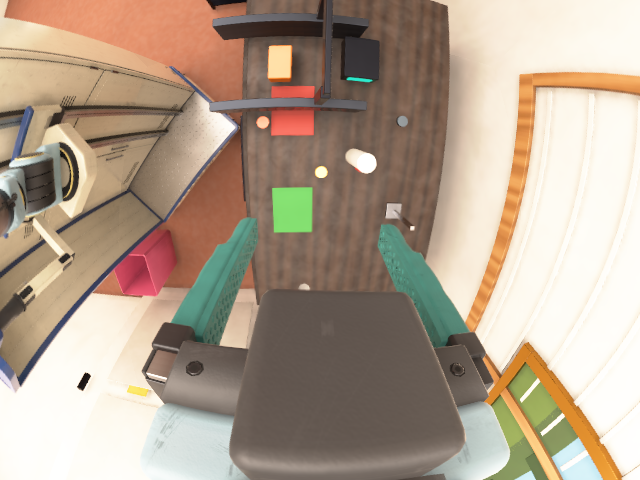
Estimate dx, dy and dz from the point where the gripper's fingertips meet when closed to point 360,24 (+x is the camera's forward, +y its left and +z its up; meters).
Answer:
(0.219, -0.083, 0.433)

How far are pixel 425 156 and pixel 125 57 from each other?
1.07 m

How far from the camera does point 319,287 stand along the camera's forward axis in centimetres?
75.9

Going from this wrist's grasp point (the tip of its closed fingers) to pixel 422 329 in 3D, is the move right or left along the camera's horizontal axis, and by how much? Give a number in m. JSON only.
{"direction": "right", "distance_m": 0.019}

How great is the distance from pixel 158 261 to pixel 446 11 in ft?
6.02

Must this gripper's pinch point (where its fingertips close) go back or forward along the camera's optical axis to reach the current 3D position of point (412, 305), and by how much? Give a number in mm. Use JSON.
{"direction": "back", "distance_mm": 121}

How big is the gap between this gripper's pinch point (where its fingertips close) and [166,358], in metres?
0.12

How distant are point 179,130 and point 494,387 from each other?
70.83 inches

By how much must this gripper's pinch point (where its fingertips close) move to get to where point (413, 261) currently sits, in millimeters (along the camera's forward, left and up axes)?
(-45, -48, -16)

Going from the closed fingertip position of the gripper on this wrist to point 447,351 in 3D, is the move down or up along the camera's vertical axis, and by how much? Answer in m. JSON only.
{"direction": "down", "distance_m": 0.036}

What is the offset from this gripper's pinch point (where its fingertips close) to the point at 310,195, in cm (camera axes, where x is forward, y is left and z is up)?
(46.7, 2.3, 10.6)

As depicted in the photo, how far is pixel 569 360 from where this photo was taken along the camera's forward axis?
33.4 centimetres

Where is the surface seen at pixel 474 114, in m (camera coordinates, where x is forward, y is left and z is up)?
(0.674, -0.514, 0.417)

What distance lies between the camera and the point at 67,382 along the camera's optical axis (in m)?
0.88

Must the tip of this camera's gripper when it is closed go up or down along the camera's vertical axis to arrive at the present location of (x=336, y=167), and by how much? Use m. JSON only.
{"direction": "up", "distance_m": 0.174}

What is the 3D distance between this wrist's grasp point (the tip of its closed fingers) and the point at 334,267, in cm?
57.4

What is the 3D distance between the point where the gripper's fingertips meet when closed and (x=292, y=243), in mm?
526

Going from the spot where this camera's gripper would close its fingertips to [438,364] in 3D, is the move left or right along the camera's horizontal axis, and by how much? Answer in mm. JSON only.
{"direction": "right", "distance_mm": 20}

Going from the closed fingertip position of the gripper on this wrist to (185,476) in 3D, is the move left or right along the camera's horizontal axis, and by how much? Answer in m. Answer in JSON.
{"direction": "left", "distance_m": 0.024}

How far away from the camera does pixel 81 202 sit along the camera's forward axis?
42.8 centimetres
